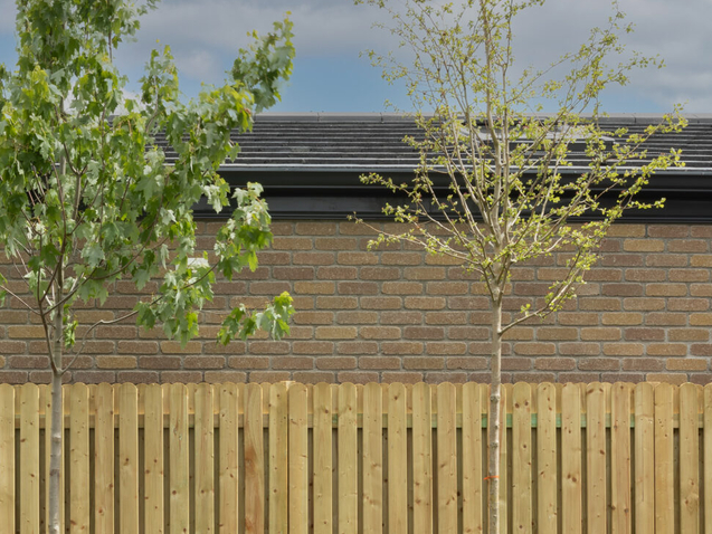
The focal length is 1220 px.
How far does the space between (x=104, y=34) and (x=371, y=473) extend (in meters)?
2.42

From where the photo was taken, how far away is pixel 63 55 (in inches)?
193

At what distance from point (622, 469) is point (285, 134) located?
12.4 feet

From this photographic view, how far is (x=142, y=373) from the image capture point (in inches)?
262

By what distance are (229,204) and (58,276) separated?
6.32 ft

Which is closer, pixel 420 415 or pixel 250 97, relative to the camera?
pixel 250 97

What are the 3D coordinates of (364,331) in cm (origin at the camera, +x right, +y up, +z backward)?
(4, -36, -685)

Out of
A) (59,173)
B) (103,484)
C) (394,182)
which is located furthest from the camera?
(394,182)

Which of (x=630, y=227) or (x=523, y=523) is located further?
(x=630, y=227)

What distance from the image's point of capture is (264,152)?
7848 mm

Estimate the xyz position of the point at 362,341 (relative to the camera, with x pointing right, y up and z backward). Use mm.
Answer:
(30, -414, -6851)

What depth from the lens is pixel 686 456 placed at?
620 cm

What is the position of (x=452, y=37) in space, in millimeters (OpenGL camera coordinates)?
(411, 1008, -5509)

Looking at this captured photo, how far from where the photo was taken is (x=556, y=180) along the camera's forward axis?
5642mm

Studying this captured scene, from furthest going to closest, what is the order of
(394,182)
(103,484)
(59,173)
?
(394,182) → (103,484) → (59,173)

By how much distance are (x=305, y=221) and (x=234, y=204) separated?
42cm

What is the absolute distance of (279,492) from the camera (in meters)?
5.87

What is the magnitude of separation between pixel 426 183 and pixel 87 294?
1.96 m

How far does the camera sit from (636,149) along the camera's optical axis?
8.33 meters

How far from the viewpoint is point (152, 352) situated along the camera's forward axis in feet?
21.8

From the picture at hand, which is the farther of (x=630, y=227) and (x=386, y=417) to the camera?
(x=630, y=227)

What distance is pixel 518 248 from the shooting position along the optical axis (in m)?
5.48

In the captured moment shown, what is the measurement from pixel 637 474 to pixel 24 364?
10.7 ft
